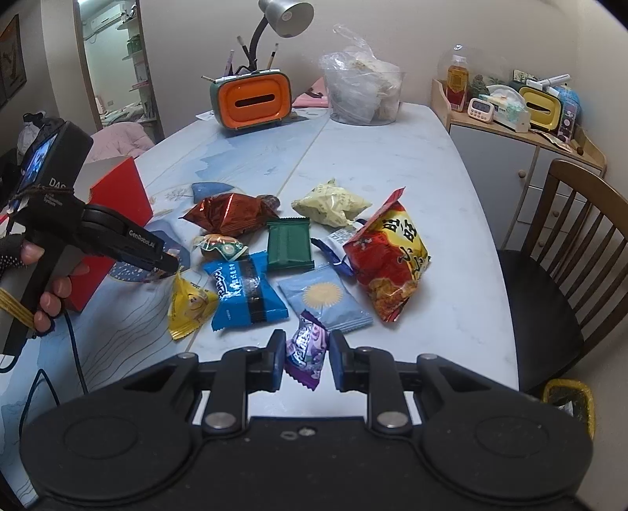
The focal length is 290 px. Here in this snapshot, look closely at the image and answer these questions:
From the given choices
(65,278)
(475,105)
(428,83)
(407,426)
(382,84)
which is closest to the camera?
(407,426)

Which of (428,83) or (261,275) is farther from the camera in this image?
(428,83)

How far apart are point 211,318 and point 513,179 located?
87.5 centimetres

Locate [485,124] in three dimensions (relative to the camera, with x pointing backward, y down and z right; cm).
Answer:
(-63.4, -39.9, 49.4)

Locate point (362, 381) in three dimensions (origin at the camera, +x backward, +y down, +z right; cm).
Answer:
(-9.3, 3.8, 1.8)

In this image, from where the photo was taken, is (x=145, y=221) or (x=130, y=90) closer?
(x=145, y=221)

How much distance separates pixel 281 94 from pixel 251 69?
0.433 ft

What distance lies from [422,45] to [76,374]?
47.76 inches

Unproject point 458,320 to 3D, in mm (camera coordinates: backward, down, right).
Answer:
(-245, 49, 140)

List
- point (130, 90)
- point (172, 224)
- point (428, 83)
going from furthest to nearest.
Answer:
point (130, 90), point (428, 83), point (172, 224)

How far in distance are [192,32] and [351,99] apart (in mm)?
867

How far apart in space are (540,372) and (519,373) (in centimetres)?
6.7

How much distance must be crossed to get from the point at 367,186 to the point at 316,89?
2.297 ft

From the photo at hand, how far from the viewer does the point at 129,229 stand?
200 mm

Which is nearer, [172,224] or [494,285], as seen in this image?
[494,285]

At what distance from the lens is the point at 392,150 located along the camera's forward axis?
1.744 feet

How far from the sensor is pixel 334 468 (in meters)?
0.04

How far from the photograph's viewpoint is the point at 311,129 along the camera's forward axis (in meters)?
0.65

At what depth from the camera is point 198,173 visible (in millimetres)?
510

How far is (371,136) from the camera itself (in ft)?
1.96

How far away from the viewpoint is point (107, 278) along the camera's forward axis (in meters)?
0.32

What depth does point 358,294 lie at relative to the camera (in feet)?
0.91

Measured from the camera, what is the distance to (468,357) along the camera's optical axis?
21.6cm
